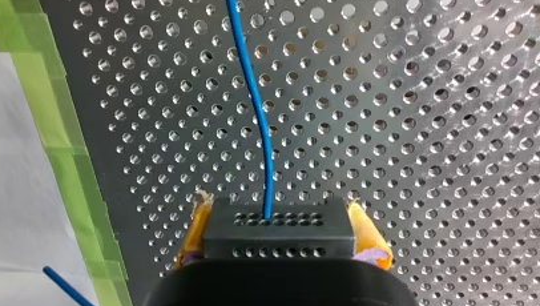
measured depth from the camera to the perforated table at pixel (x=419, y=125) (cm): 29
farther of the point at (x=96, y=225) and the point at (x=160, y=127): point at (x=96, y=225)
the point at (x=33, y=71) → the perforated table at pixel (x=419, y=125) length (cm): 29
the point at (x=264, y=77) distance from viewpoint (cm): 29
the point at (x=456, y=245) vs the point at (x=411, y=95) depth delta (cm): 5
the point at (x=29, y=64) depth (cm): 31
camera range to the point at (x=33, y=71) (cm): 31
